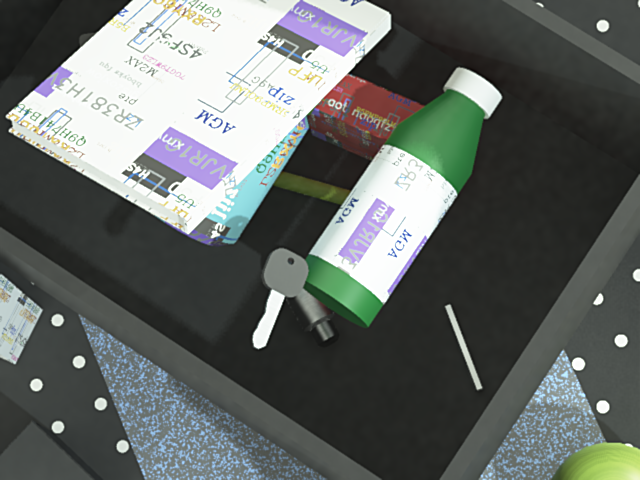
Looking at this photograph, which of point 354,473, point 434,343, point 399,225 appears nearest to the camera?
point 354,473

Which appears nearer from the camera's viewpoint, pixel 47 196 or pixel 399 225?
pixel 399 225

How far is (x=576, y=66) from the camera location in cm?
114.3

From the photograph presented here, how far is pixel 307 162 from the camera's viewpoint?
1.279m

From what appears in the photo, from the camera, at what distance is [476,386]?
1240 millimetres

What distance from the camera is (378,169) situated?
1159 millimetres

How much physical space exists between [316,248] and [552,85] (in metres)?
0.169

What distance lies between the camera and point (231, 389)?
1086 millimetres

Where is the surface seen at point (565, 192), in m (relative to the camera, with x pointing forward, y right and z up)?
(1.265, 0.145, 0.028)

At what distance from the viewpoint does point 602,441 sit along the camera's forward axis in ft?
4.057

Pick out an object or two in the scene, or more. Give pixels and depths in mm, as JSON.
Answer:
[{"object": "bottle", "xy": [399, 200], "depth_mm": 1148}, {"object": "book", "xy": [193, 94], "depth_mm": 1126}]

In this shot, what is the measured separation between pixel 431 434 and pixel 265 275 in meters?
0.170

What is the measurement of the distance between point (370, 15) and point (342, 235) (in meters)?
0.121

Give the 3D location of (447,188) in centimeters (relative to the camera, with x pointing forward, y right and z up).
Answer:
(115.9, 6.9, 2.8)

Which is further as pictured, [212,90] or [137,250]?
[137,250]

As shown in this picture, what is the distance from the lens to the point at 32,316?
1.260m

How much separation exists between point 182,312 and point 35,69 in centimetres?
17.7

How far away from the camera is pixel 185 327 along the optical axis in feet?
4.147
